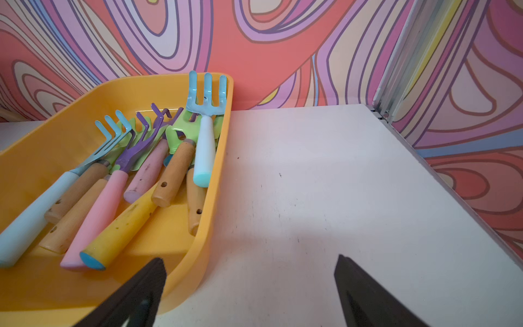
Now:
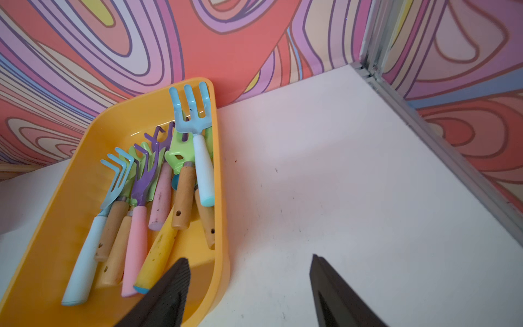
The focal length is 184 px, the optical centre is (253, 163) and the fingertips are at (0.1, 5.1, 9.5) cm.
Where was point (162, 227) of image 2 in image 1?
[139, 198]
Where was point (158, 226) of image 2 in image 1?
[136, 196]
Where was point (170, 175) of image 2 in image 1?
[164, 152]
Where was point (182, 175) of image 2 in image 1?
[179, 150]
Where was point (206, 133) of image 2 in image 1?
[216, 121]
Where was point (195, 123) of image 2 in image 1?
[206, 108]
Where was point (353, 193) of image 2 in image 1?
[361, 214]
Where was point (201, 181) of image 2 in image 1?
[199, 159]
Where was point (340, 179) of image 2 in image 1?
[348, 198]
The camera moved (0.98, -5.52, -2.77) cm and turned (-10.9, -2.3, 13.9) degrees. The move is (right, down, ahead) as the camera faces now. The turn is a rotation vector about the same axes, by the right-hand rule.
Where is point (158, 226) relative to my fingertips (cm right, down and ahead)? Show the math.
Same point in image 1: (136, 196)
Lens distortion: small, but non-square pixels can throw off triangulation
Estimated depth ≈ 26.0 cm
Right of the camera ≈ -13.4 cm
Down from the camera ≈ 8.3 cm
From the fingertips = (right, down, depth) − fingertips = (-13.4, 8.3, 26.0) − (0.1, 5.1, 9.5) = (-13.5, 3.2, 16.5) cm
Would closing now pinch that exact spot? no
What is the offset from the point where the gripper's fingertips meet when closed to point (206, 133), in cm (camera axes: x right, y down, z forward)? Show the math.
Same point in image 1: (216, 121)
Lens distortion: small
Corrected for the turn = (216, 121) rotated by (10.9, 2.3, -13.9) degrees = (208, 93)
Disparity in y = 93 − 133 = -40 px
Pixels from centre = 93 − 163 = -70 px
Depth = (focal length × move down − pixels from centre × move ahead) ÷ disparity = (184 × (-5.52) − (-70) × (-2.77)) ÷ (-40) = (-1015.68 − 193.9) ÷ (-40) = -1209.58 ÷ (-40) = 30.2 cm
Right of the camera ≈ -7.7 cm
Down from the camera ≈ -4.5 cm
From the fingertips = (right, down, depth) − fingertips = (-7.7, -4.5, 30.2) − (0.1, 5.1, 9.5) = (-7.8, -9.6, 20.7) cm
Would closing now pinch that exact spot? no
